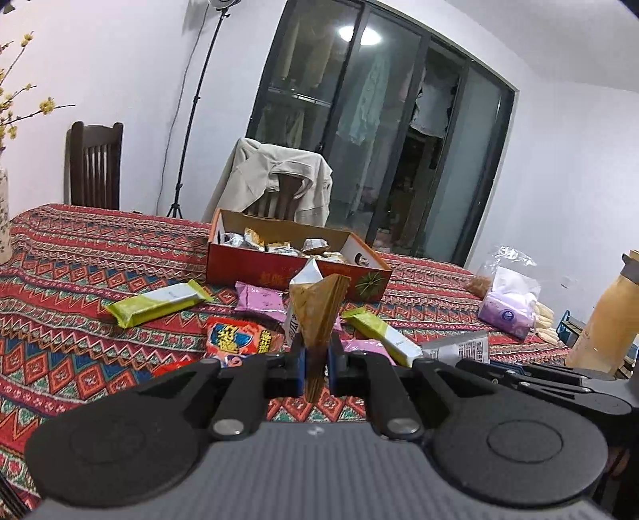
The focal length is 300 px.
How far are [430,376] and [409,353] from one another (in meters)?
0.327

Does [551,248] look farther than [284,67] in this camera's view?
Yes

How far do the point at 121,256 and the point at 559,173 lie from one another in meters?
3.250

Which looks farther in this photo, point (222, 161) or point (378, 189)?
point (378, 189)

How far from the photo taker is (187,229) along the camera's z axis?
65.8cm

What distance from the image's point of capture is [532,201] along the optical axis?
233.5 cm

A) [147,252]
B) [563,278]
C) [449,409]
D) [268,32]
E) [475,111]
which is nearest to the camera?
[449,409]

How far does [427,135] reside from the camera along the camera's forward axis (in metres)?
2.863

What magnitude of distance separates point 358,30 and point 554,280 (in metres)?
2.702

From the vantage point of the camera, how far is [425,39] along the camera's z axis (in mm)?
1810

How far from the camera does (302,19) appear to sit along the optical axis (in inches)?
64.91

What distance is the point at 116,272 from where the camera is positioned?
1.300ft

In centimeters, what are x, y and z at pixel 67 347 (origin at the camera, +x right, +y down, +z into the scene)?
(-27.3, 8.8, 23.2)

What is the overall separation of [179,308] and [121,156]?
1121 millimetres

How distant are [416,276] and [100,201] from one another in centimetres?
110.9

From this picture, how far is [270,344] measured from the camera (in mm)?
331

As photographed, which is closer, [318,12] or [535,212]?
[318,12]

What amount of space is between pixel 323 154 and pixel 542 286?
7.572ft

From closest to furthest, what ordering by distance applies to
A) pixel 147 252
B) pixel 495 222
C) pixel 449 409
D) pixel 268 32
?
pixel 449 409 < pixel 147 252 < pixel 268 32 < pixel 495 222

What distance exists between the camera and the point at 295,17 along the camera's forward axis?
1.627 metres

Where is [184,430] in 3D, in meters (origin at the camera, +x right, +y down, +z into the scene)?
(-0.029, 0.036, 0.054)

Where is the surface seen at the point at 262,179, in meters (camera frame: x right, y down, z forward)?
(-0.253, -0.403, 1.322)

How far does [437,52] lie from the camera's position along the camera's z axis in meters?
1.987
